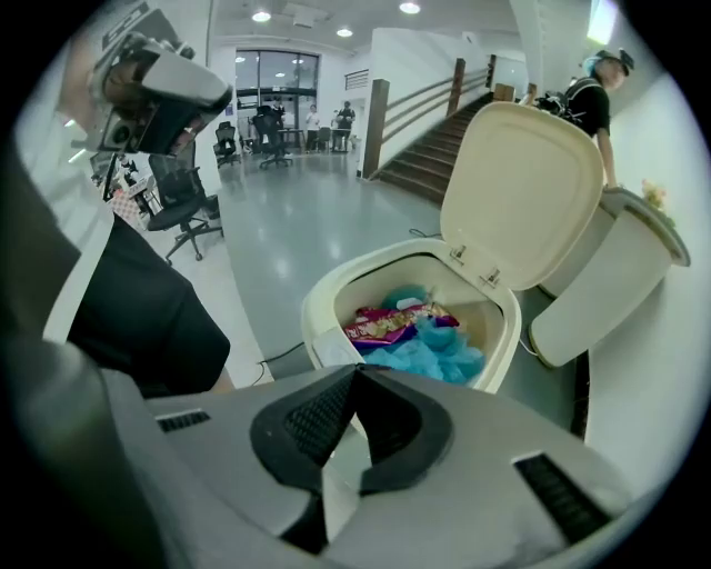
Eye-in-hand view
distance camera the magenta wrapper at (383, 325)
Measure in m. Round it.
0.28

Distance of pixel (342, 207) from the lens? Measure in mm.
1449

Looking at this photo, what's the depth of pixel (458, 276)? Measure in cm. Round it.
28

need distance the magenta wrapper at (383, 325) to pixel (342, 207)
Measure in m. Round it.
1.39

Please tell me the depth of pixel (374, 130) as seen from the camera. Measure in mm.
1751

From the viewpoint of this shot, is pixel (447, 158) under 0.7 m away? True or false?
false

